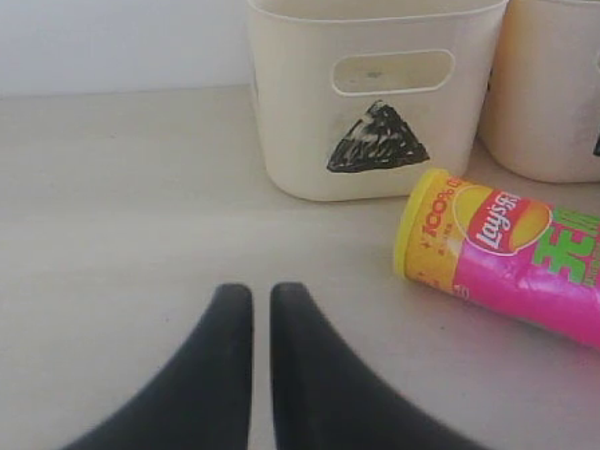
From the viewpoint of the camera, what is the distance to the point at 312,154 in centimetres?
46.6

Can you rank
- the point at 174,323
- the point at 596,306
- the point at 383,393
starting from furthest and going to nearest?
the point at 174,323, the point at 596,306, the point at 383,393

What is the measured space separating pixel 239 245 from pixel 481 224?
6.65 inches

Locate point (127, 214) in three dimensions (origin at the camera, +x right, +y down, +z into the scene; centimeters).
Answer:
(-12.7, -0.7, 48.2)

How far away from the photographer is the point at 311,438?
0.226 feet

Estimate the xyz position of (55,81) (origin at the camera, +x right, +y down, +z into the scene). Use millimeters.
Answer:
(-250, -147, 655)

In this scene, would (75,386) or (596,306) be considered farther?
(75,386)

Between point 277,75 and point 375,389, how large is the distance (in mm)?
371

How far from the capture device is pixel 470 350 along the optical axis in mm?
376

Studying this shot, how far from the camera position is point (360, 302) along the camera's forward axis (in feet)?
1.334

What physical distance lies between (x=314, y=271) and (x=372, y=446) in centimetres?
36.3

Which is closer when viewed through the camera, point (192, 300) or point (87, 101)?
point (192, 300)

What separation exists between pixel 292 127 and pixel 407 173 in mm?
93

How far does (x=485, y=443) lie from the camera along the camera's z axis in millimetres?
328

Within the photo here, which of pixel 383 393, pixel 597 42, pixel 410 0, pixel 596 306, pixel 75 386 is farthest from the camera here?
pixel 410 0

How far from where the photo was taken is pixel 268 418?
117 millimetres

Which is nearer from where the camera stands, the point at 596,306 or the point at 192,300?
the point at 596,306

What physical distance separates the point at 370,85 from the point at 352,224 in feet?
0.749

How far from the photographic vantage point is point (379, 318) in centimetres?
39.5

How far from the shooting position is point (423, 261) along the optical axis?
36.3 cm

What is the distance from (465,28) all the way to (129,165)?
289mm

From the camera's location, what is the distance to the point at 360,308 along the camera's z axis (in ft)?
1.316

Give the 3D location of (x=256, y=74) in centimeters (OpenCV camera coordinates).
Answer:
(-3.1, -10.7, 46.1)
